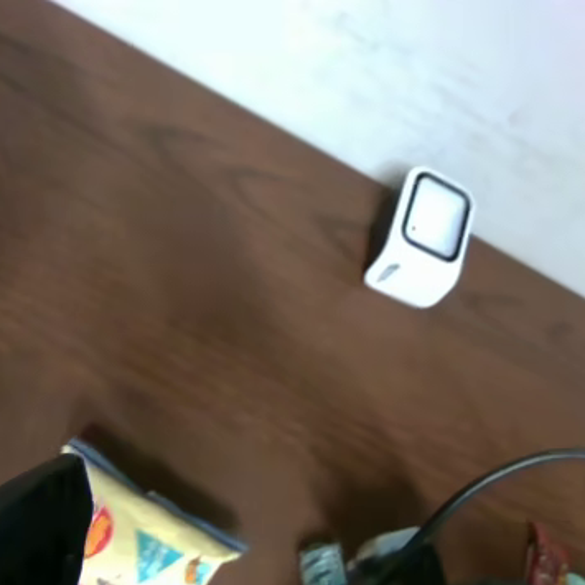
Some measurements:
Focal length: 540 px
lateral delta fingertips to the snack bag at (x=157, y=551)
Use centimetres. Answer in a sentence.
The lateral shift required before the jaws line up with the snack bag at (x=157, y=551) is 11.2 cm to the left.
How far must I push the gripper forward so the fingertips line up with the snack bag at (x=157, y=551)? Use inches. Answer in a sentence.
In the gripper's forward direction, the gap from the tips to the snack bag at (x=157, y=551) measures 5.9 in.
